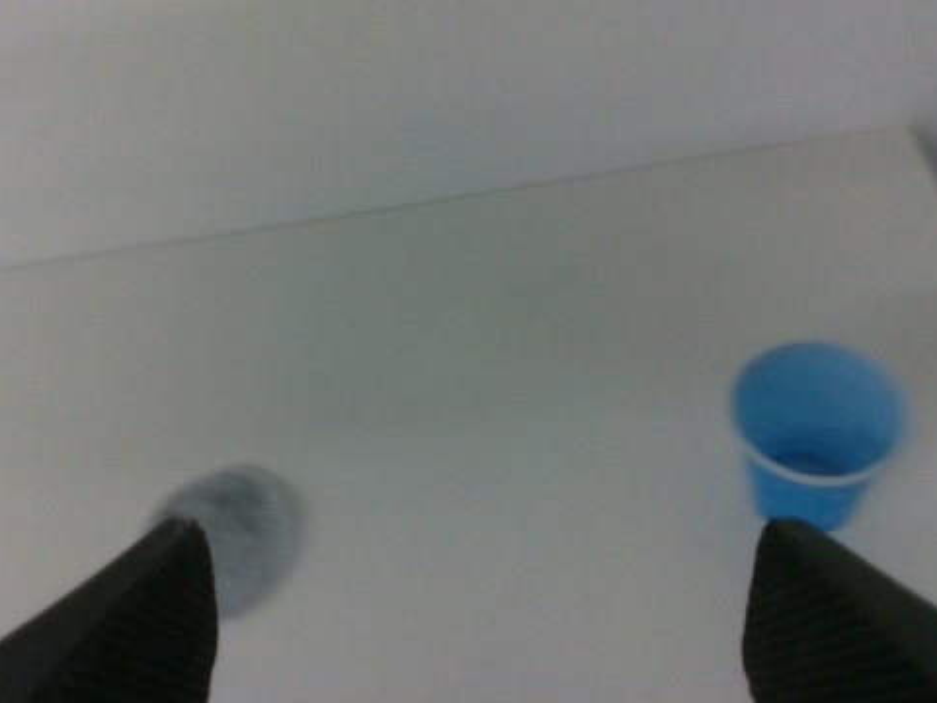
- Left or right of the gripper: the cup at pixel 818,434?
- Right
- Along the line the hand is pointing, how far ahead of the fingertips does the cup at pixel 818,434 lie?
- ~28.2 cm
